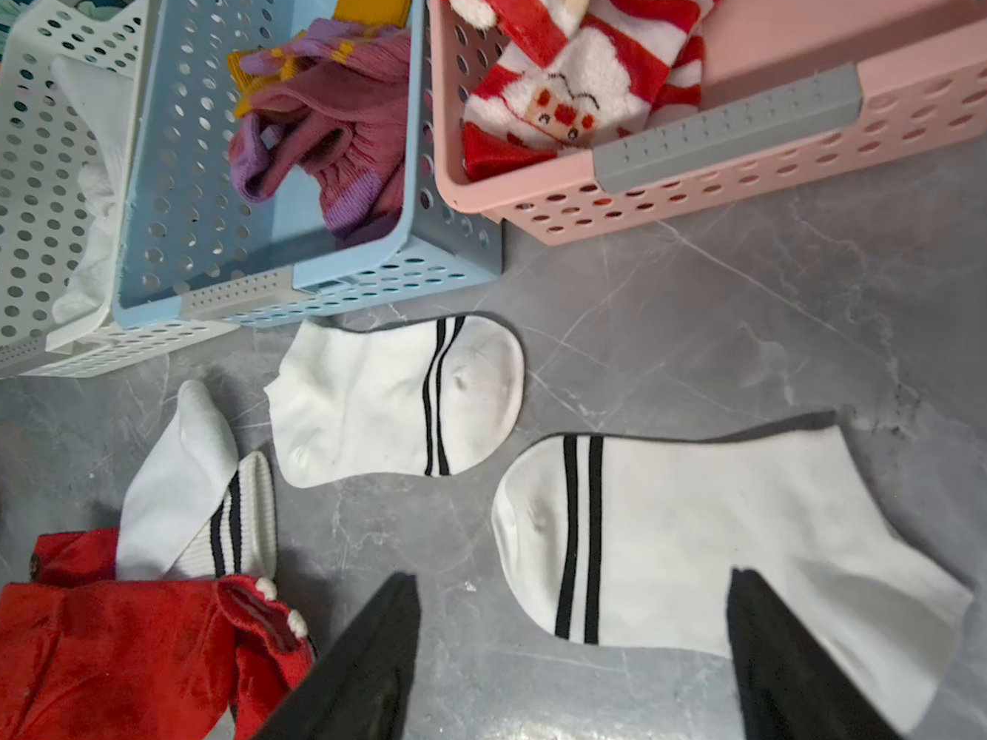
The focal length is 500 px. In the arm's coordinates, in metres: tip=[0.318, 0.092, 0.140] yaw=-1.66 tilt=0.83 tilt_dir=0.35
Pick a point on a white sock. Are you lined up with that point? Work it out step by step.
White sock: at (686, 513)
Where the gripper would land, going straight down: (693, 524)
Error right in the image ≈ -0.003 m
Error up in the image ≈ 0.005 m
Image right, in the arm's axes = (cos(yaw), sin(yaw)) = (cos(-1.66), sin(-1.66)) = (-0.089, -0.996)
Image up, in the arm's axes = (-sin(yaw), cos(yaw)) = (0.996, -0.089)
Move = error right × image right + error up × image up = -0.003 × (-0.089, -0.996) + 0.005 × (0.996, -0.089) = (0.005, 0.003) m
Goal = tip + move = (0.318, 0.092) + (0.005, 0.003) = (0.323, 0.095) m
Length of the move = √(0.005² + 0.003²) = 0.006 m
Lined up (within 0.02 m)? 0.006 < 0.02, so yes
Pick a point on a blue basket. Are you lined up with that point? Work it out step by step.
Blue basket: at (222, 257)
Where the gripper would land, going straight down: (693, 524)
Error right in the image ≈ -0.284 m
Error up in the image ≈ 0.142 m
Image right, in the arm's axes = (cos(yaw), sin(yaw)) = (cos(-1.66), sin(-1.66)) = (-0.089, -0.996)
Image up, in the arm's axes = (-sin(yaw), cos(yaw)) = (0.996, -0.089)
Move = error right × image right + error up × image up = -0.284 × (-0.089, -0.996) + 0.142 × (0.996, -0.089) = (0.167, 0.270) m
Goal = tip + move = (0.318, 0.092) + (0.167, 0.270) = (0.485, 0.362) m
Length of the move = √(0.167² + 0.270²) = 0.317 m
Lined up (within 0.02 m)? 0.317 ≥ 0.02, so no
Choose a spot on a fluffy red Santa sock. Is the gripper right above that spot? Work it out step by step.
Fluffy red Santa sock: at (577, 102)
Where the gripper would land, going straight down: (693, 524)
Error right in the image ≈ -0.029 m
Error up in the image ≈ 0.165 m
Image right, in the arm's axes = (cos(yaw), sin(yaw)) = (cos(-1.66), sin(-1.66)) = (-0.089, -0.996)
Image up, in the arm's axes = (-sin(yaw), cos(yaw)) = (0.996, -0.089)
Move = error right × image right + error up × image up = -0.029 × (-0.089, -0.996) + 0.165 × (0.996, -0.089) = (0.167, 0.014) m
Goal = tip + move = (0.318, 0.092) + (0.167, 0.014) = (0.485, 0.106) m
Length of the move = √(0.167² + 0.014²) = 0.168 m
Lined up (within 0.02 m)? 0.168 ≥ 0.02, so no
